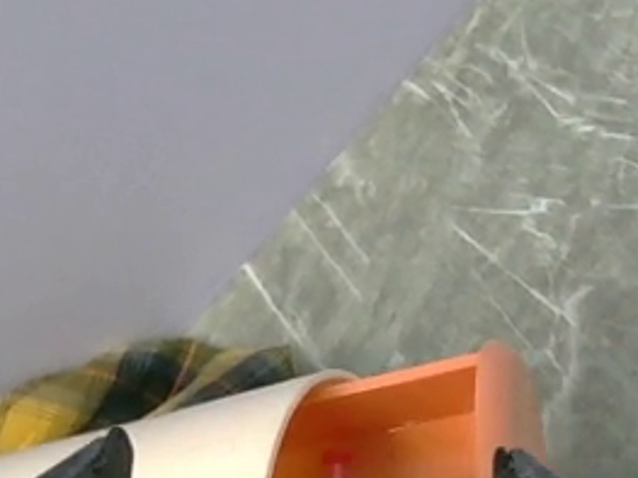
Can you tell if pixel (x=122, y=338) is closer to the camera than pixel (x=610, y=370)? Return JSON.
Answer:
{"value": false}
i need the depth for pixel (x=323, y=146)
Answer in mm. Return JSON.
Answer:
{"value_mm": 620}
How far are pixel (x=241, y=336) and pixel (x=610, y=370) from each other in mm? Return JSON.
Answer:
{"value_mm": 219}
